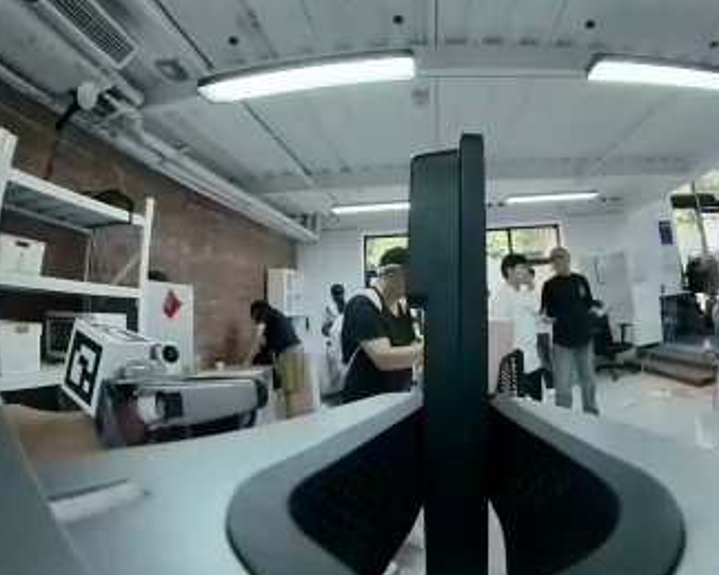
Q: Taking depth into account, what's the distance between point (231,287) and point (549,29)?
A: About 4.09 m
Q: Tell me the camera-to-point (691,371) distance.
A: About 2.81 m
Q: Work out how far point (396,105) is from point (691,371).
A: About 4.58 m
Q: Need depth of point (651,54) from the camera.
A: About 1.34 m
